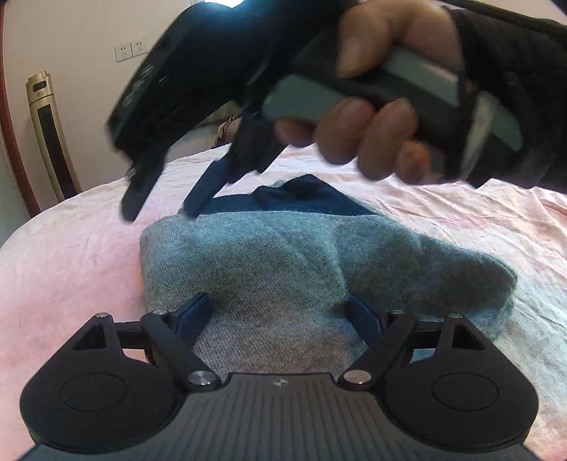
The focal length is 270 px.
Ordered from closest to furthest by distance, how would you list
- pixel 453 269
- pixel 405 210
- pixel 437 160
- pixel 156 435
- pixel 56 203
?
1. pixel 156 435
2. pixel 437 160
3. pixel 453 269
4. pixel 405 210
5. pixel 56 203

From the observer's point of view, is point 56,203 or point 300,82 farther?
point 56,203

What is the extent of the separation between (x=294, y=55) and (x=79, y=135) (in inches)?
54.23

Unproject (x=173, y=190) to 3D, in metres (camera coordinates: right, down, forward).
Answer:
(-0.170, -0.072, 0.404)

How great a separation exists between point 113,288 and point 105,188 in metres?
0.414

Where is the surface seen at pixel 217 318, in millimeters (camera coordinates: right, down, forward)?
(-33, 45, 136)

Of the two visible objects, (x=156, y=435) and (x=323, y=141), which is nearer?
(x=156, y=435)

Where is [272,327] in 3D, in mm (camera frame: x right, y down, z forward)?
(-3, 48, 132)

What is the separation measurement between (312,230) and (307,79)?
0.338 feet

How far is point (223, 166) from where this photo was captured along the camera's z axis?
0.174 meters

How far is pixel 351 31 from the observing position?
0.078 m

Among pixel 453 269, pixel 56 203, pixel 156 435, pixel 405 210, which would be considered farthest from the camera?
pixel 56 203

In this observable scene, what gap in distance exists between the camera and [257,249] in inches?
6.49

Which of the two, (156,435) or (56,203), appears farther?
(56,203)

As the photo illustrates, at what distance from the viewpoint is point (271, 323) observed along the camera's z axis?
13.3 cm

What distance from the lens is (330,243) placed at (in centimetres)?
17.3

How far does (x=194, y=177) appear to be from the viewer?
17.59 inches

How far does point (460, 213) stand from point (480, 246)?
5.8 cm

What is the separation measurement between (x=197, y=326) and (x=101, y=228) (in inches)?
12.15

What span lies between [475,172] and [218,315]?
0.148 meters

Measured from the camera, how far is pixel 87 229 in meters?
0.333

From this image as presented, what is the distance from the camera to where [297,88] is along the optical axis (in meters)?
0.103

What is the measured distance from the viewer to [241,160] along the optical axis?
173 mm
